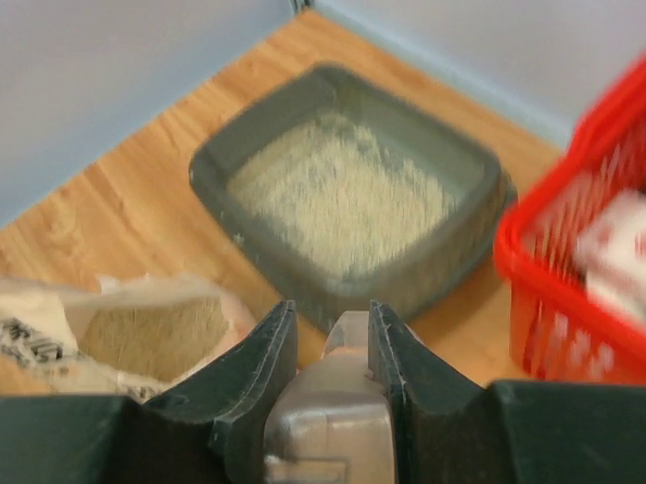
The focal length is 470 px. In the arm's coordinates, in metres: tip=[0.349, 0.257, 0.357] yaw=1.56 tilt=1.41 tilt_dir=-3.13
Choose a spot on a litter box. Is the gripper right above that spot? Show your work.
Litter box: pixel (413, 279)
Where the gripper would land: (381, 458)
Gap right in the picture ≈ 0.042 m
Gap up in the picture ≈ 0.132 m
Picture right, in the arm's axes = (cos(yaw), sin(yaw)) = (cos(1.56), sin(1.56)) = (0.011, 1.000)
Picture up, in the arm's axes = (-sin(yaw), cos(yaw)) = (-1.000, 0.011)
Move = gap right * picture right + gap up * picture up = 0.042 * (0.011, 1.000) + 0.132 * (-1.000, 0.011) = (-0.132, 0.043) m
New position = tip + move = (0.349, 0.257) + (-0.132, 0.043) = (0.217, 0.300) m
Distance to move = sqrt((-0.132)^2 + 0.043^2) = 0.139 m
Lined up (within 0.02 m)? 0.139 >= 0.02, so no
